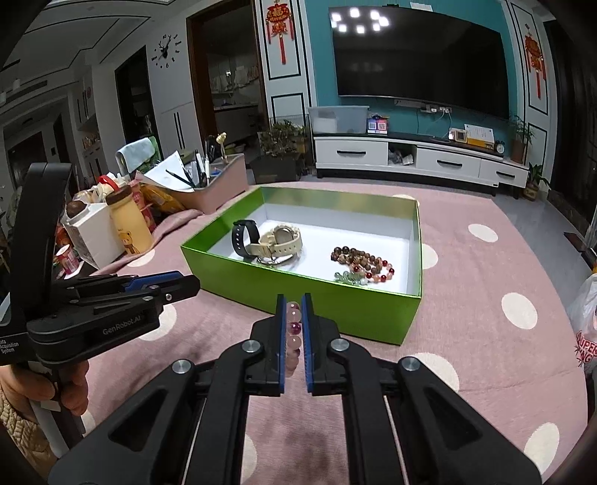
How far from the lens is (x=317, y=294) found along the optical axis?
0.205m

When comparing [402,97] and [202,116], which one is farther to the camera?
[202,116]

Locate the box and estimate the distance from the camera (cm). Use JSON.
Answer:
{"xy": [336, 302], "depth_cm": 20.2}

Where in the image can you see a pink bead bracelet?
(293, 336)

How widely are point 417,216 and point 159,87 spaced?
10.942ft

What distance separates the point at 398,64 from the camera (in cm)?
136.7

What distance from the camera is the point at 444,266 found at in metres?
0.288

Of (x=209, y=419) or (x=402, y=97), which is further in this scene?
(x=402, y=97)

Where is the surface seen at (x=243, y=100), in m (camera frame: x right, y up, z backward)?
(-0.955, 2.602, -3.590)

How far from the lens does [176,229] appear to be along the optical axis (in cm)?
47.4

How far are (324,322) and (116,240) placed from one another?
1.689 feet

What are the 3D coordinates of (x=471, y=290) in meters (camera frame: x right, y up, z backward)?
(0.241, -0.066, -0.241)

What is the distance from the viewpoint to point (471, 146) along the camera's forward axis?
4.666 feet

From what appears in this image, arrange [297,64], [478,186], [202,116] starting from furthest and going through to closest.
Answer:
[202,116], [297,64], [478,186]

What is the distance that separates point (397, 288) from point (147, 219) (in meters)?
0.539

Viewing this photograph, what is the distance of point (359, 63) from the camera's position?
4.849 feet

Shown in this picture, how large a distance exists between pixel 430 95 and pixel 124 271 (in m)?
2.257

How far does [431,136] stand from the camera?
1.612 m

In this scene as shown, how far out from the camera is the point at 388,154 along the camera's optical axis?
1.663m
